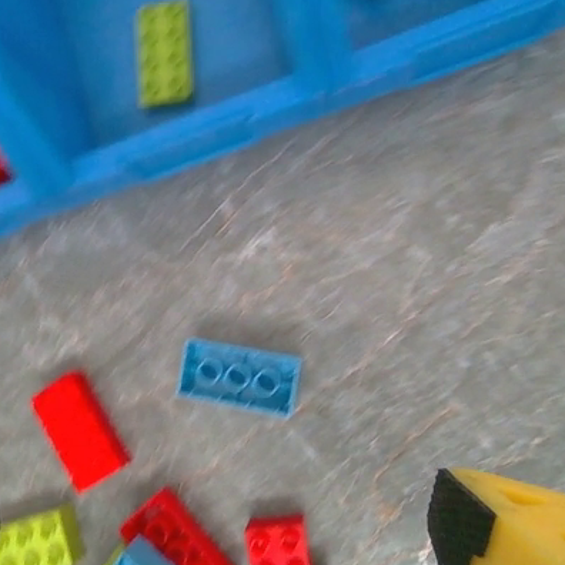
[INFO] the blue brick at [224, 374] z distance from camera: 30.7 centimeters.
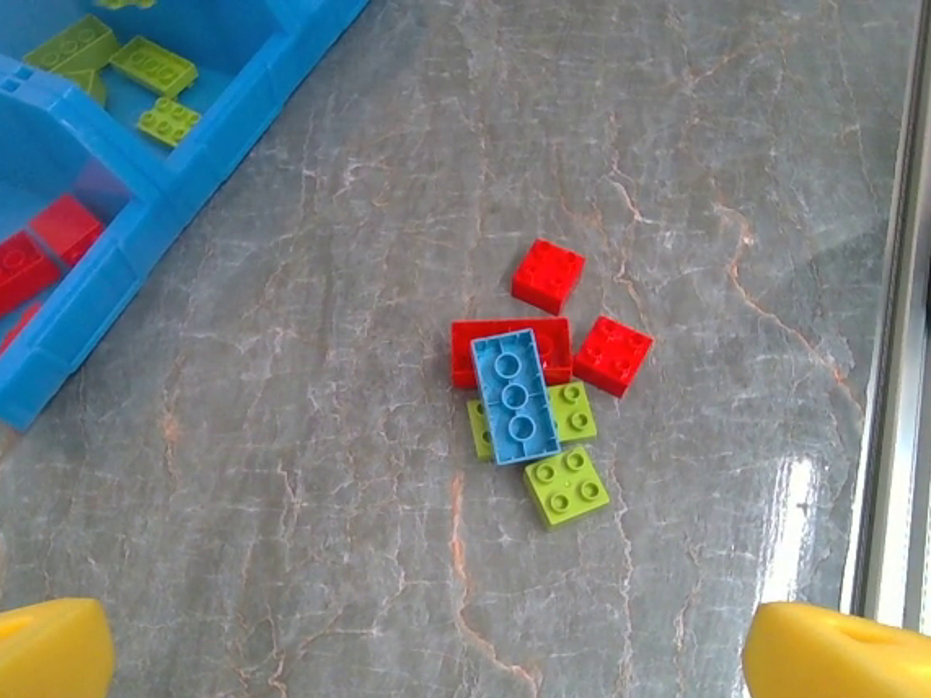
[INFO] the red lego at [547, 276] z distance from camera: 36.6 centimeters.
